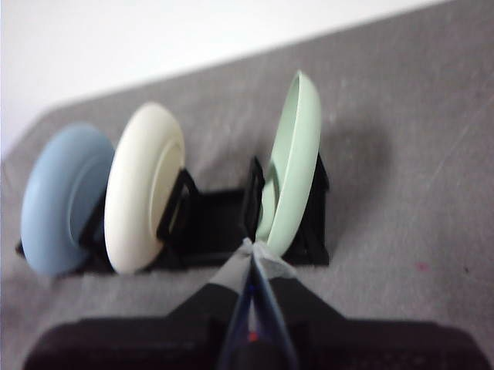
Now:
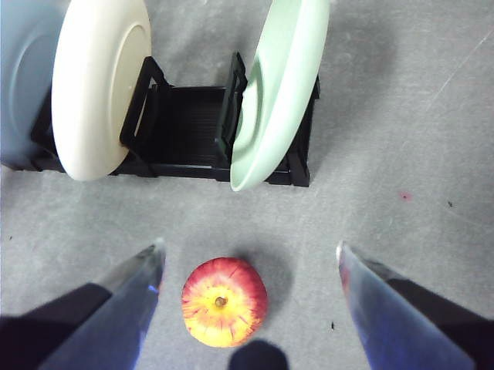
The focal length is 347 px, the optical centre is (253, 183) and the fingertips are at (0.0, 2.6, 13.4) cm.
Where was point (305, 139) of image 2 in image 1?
[319, 221]
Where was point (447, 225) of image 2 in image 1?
[467, 290]
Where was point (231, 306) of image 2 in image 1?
out of view
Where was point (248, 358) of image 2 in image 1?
out of view
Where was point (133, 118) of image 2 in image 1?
[169, 217]
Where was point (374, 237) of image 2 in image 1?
[398, 308]
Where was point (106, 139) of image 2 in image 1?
[146, 234]
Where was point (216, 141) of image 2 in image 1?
[240, 226]
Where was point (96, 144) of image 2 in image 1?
[138, 237]
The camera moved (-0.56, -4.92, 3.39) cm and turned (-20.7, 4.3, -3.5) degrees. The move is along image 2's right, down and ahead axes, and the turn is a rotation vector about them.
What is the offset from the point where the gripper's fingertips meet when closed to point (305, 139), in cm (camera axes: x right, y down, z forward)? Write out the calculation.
In image 1: (319, 221)
Lens distortion: small
Without the rotation = (319, 221) rotated by (20.7, -4.3, 3.5) degrees = (295, 97)
Disparity in y = 97 - 139 = -42 px
Pixels from centre = 97 - 183 = -86 px
Depth = (focal length * move down - pixels from centre * move ahead) / disparity = (347 * (-4.92) - (-86) * 3.39) / (-42) = (-1707.24 - (-291.54)) / (-42) = -1415.7 / (-42) = 33.7 cm
Right of the camera = (x - centre x) * depth / focal length = (305 - 253) * 33.7 / 347 = 5.1 cm
Down from the camera = (y - centre y) * depth / focal length = (139 - 183) * 33.7 / 347 = -4.3 cm
From the fingertips = (right, down, depth) - fingertips = (5.1, -4.3, 33.7) - (0.0, 2.6, 13.4) = (5.1, -6.9, 20.3) cm
Between the fingers? no
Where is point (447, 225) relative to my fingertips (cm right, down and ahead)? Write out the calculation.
In image 1: (467, 290)
Lens distortion: small
Without the rotation = (467, 290) rotated by (20.7, -4.3, 3.5) degrees = (421, 171)
Disparity in y = 171 - 225 = -54 px
Pixels from centre = 171 - 183 = -12 px
Depth = (focal length * move down - pixels from centre * move ahead) / disparity = (347 * (-4.92) - (-12) * 3.39) / (-54) = (-1707.24 - (-40.68)) / (-54) = -1666.56 / (-54) = 30.9 cm
Right of the camera ≈ 17.1 cm
Down from the camera ≈ 3.7 cm
From the fingertips = (right, down, depth) - fingertips = (17.1, 3.7, 30.9) - (0.0, 2.6, 13.4) = (17.1, 1.1, 17.5) cm
Between the fingers? no
